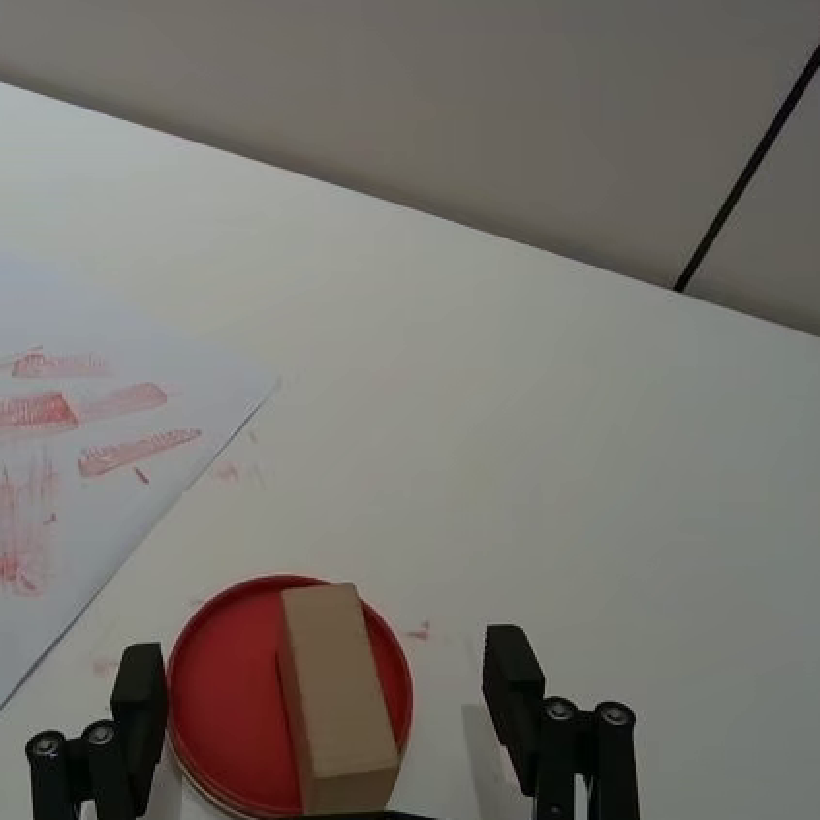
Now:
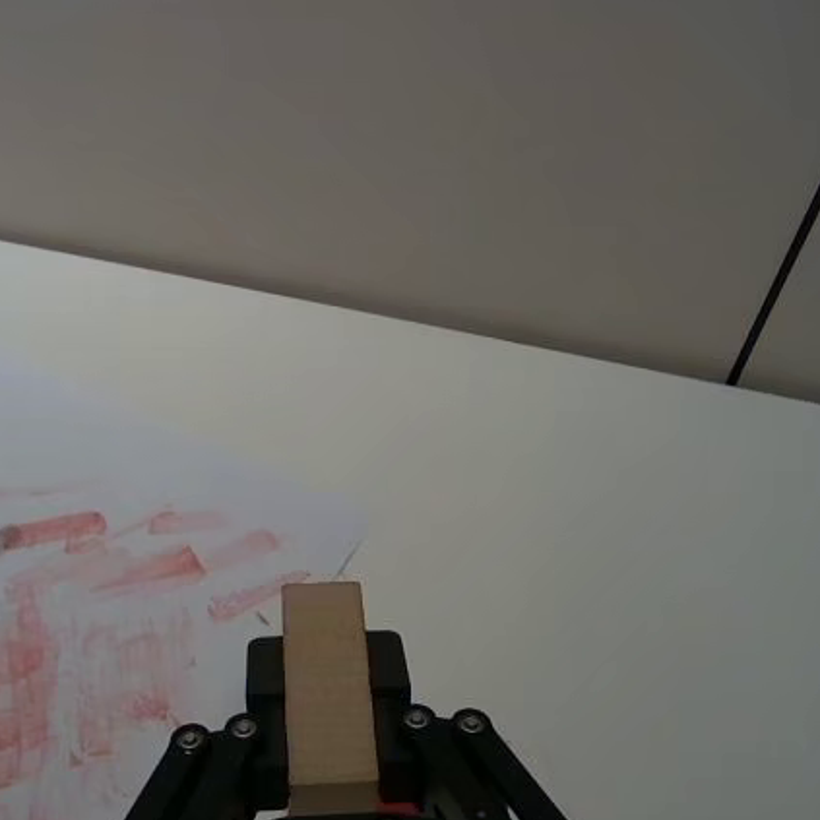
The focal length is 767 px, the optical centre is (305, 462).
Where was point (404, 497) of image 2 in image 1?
[315, 361]
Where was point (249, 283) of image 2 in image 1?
[154, 126]
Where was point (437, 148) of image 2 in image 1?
out of view
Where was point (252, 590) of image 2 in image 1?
[133, 445]
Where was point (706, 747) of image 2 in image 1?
[625, 637]
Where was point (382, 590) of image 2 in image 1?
[284, 456]
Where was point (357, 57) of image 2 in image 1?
out of view
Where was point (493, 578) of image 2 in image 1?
[408, 452]
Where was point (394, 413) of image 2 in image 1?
[310, 274]
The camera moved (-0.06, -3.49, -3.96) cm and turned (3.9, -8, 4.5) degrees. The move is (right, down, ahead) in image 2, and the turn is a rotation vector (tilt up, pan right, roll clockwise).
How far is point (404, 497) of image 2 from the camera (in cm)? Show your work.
Match in image 1: (315, 361)
Lens distortion: small
Without the rotation = (315, 361) rotated by (-3.9, 8, -4.5) degrees = (417, 408)
Shift in y = 408 - 497 = -89 px
Pixels from centre = 408 - 462 = -54 px
Depth = (focal length * move down - pixels from centre * move ahead) / shift = (767 * (-3.49) - (-54) * (-3.96)) / (-89) = (-2676.83 - 213.84) / (-89) = -2890.67 / (-89) = 32.5 cm
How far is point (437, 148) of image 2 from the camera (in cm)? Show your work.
Match in image 1: out of view, so can't triangulate
Depth ≈ 34.0 cm
